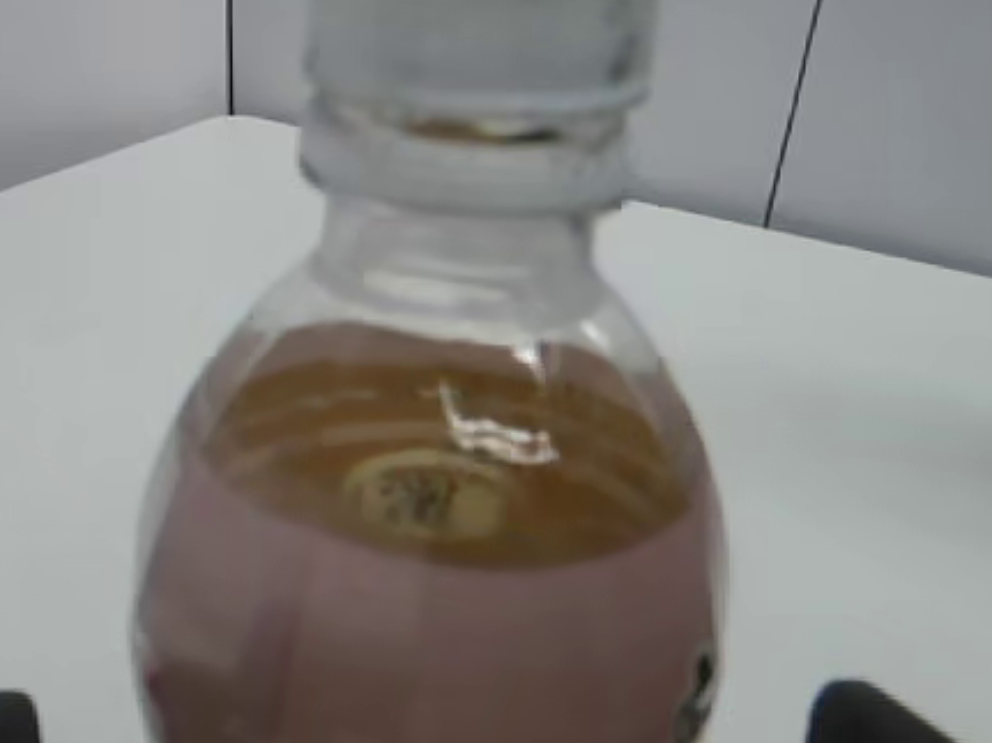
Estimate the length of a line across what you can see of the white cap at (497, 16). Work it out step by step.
Physical size ≈ 21.2 cm
Opposite edges: (311, 16), (654, 16)
Size in pixels = 654 - 311 = 343 px
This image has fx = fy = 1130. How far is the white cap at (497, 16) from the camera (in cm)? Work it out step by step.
Distance = focal length × physical size / size in pixels = 1130 × 21.2 / 343 = 69.8 cm
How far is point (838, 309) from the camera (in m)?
0.54
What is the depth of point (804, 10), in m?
0.59
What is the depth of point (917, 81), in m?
0.58
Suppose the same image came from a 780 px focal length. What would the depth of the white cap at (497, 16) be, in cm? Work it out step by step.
Distance = focal length × physical size / size in pixels = 780 × 21.2 / 343 = 48.2 cm
